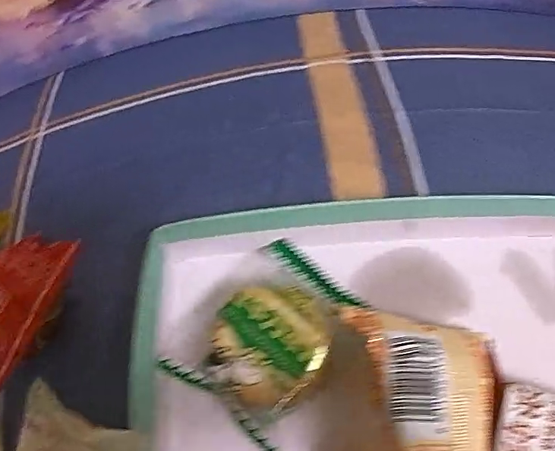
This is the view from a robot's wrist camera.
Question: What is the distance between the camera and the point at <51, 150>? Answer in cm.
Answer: 29.3 centimetres

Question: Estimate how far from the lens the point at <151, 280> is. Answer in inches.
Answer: 7.7 inches

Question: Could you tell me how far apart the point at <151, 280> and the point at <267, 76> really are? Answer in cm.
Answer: 16.2 centimetres

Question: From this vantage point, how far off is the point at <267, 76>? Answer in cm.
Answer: 29.3 centimetres

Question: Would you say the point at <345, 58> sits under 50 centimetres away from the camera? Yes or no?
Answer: yes

